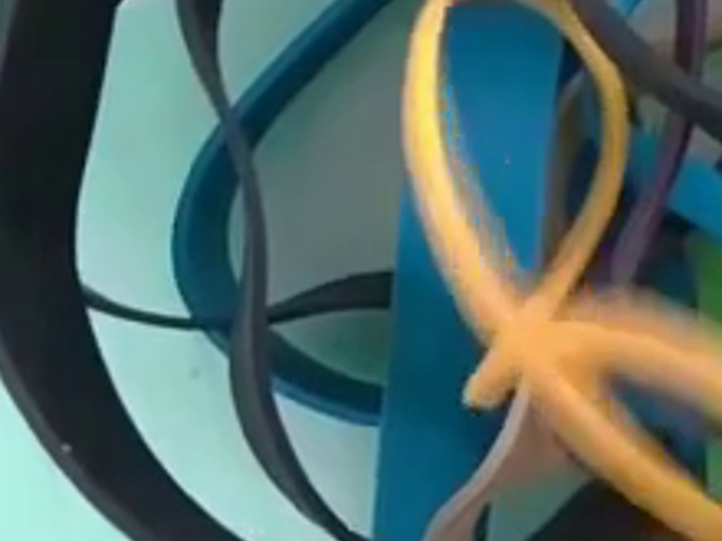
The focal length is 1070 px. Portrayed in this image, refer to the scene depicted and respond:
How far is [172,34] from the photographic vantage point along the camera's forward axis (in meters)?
0.149

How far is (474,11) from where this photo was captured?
11.7cm

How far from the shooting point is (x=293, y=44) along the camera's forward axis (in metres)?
0.140

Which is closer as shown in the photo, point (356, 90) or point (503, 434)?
point (503, 434)

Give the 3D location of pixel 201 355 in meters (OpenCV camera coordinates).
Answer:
(-0.020, 0.012, 0.152)

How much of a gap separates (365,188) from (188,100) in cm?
2.6

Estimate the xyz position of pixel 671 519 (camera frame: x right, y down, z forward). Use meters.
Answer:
(0.026, 0.021, 0.088)

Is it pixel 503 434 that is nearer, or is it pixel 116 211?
pixel 503 434

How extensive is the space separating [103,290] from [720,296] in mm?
84

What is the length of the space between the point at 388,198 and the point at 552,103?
0.038m

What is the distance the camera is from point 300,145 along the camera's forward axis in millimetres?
146

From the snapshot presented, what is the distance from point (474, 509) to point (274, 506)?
42mm

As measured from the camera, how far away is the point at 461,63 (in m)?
0.115

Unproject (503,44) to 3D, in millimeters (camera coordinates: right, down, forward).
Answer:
(15, -24, 114)

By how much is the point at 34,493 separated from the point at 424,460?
63 millimetres

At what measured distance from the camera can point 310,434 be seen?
148 millimetres

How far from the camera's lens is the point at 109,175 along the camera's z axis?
0.501 feet

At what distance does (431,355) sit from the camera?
0.120 m

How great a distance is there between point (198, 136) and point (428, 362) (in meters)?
0.049

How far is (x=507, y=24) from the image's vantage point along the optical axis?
0.114 metres
